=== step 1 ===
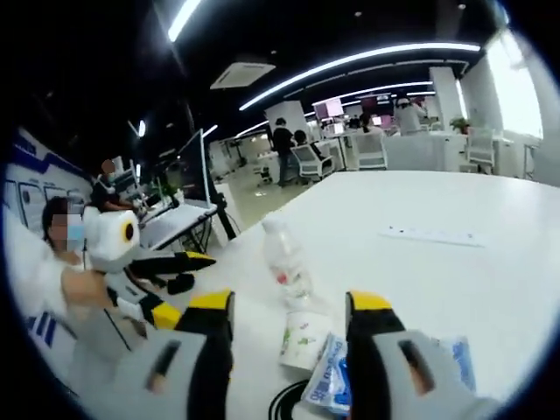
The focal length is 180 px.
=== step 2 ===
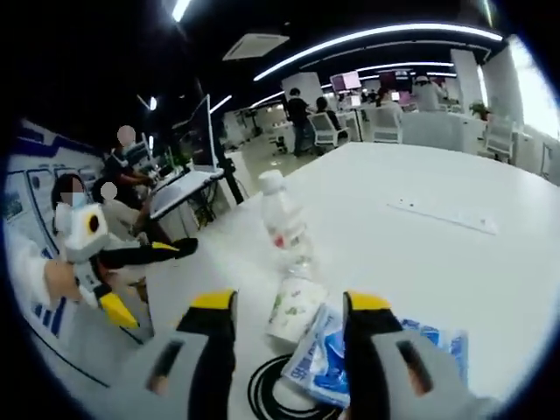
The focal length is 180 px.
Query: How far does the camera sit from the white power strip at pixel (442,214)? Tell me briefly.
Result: Around 306 mm.
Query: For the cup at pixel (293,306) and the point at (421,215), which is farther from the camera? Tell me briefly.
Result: The farther one is the point at (421,215).
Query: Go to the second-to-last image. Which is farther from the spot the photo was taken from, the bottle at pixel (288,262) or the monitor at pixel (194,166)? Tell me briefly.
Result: That's the monitor.
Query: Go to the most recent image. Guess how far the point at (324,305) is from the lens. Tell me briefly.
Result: About 197 mm from the camera.
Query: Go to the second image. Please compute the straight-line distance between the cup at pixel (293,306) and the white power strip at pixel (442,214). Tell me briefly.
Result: Roughly 375 mm.
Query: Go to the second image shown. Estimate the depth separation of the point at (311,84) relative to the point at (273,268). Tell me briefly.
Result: 4018 mm, approximately.
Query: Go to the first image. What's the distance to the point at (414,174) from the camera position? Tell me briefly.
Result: That's 735 mm.
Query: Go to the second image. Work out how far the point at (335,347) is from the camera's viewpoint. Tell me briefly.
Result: Close to 134 mm.
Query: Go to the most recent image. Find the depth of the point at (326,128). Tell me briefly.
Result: Estimated at 2616 mm.
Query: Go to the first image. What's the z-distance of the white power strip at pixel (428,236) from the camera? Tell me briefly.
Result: Its depth is about 347 mm.
